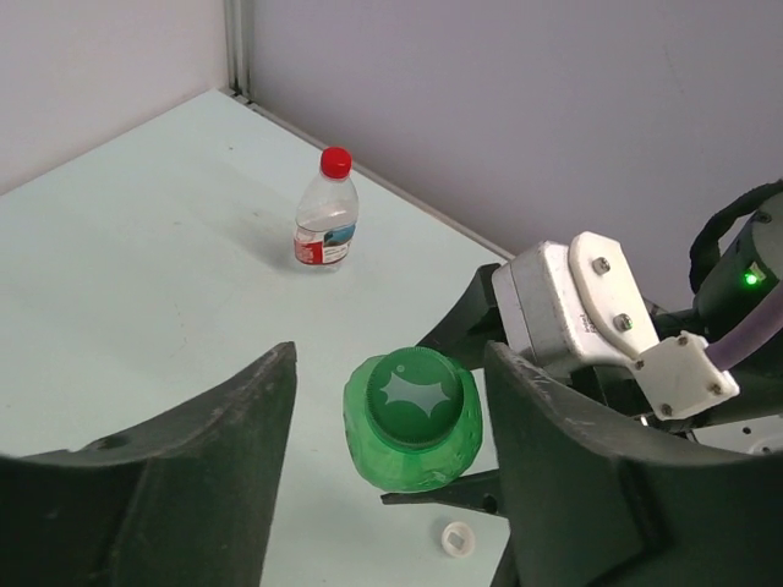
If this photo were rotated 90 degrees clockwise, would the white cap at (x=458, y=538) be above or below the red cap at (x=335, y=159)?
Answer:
below
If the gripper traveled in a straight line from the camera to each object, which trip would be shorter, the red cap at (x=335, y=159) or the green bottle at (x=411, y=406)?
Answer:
the green bottle
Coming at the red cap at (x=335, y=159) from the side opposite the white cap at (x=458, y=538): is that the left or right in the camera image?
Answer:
left
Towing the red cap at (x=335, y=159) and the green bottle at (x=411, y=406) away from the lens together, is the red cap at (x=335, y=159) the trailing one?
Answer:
no
